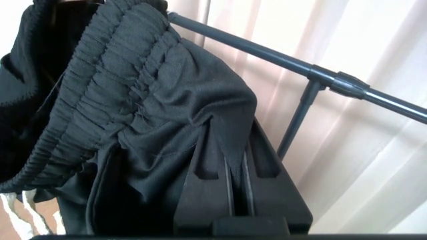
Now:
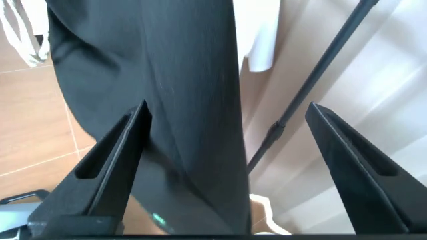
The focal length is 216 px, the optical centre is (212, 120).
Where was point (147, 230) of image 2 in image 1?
out of view
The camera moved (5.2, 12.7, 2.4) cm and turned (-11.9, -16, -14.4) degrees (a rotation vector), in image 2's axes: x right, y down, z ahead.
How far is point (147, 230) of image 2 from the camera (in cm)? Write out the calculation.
Same point in image 1: out of view, so can't triangulate
Depth: about 103.5 cm
